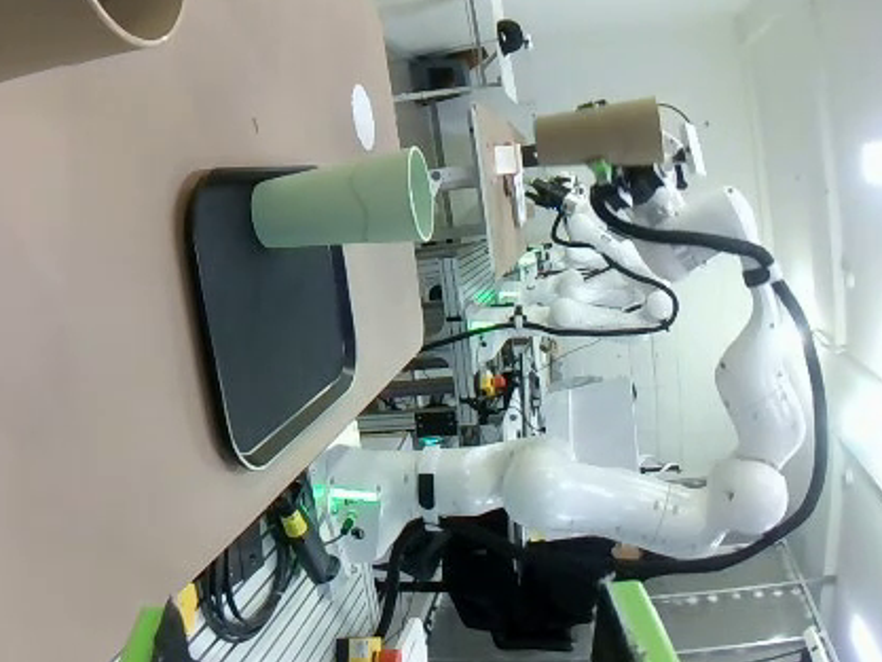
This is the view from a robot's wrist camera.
* **required jaw opening for the mint cup @ column 375, row 197:** 2.8in
